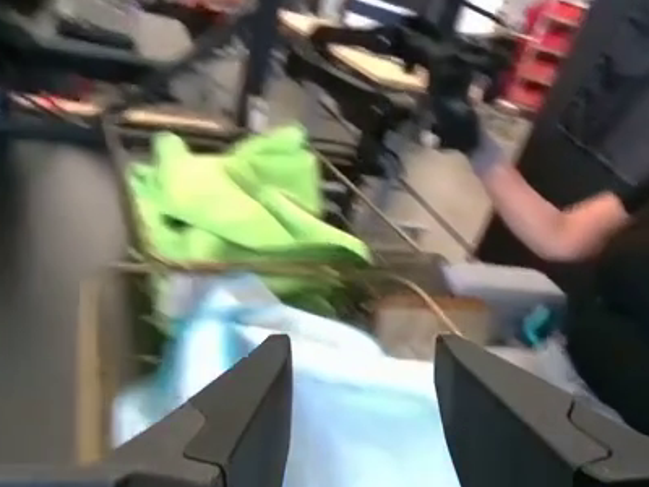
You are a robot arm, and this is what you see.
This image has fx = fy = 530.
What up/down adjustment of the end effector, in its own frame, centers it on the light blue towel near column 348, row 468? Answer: down by 10.2 centimeters
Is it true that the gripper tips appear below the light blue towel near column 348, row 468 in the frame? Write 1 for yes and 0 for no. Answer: 0
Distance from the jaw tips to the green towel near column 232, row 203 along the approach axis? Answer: 31.9 centimeters
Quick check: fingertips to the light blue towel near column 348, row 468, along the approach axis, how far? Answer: 8.4 centimeters
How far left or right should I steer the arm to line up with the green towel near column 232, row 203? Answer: left by 8.0 centimeters
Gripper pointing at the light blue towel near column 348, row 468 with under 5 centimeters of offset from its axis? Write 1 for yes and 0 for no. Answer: 0
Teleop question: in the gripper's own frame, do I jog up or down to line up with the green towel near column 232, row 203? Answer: down
